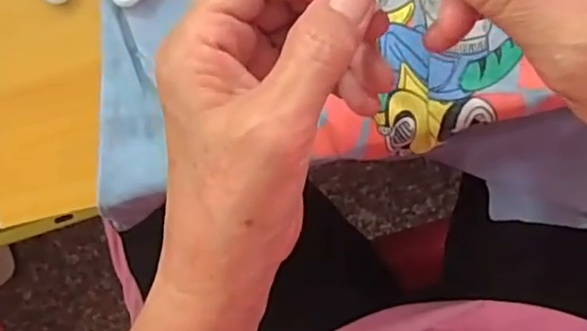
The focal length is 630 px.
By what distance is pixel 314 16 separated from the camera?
0.213m

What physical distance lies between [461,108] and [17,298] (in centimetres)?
78.6

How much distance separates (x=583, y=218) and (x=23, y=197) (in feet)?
1.043

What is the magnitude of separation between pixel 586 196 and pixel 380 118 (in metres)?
0.142

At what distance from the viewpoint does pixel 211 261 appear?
217 millimetres

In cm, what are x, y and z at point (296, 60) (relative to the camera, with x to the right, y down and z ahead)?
(0.1, -3.4, 20.6)

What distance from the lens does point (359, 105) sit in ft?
0.810

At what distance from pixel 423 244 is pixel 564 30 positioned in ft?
1.170

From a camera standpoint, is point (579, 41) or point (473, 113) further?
point (473, 113)

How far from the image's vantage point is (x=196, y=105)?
21.3cm

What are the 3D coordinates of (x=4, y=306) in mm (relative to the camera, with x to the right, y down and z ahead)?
(-419, 204, 881)

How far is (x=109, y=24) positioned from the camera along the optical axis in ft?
1.020

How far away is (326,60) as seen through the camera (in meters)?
0.206

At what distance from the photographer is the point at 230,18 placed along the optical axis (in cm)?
22.1

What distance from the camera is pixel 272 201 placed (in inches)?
8.25

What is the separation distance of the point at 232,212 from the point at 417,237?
34.6cm

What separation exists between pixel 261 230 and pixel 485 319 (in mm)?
218

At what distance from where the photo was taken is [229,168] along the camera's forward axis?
0.206m

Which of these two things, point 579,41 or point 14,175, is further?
point 14,175

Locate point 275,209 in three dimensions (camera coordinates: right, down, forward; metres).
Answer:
(-0.007, 0.015, 0.212)
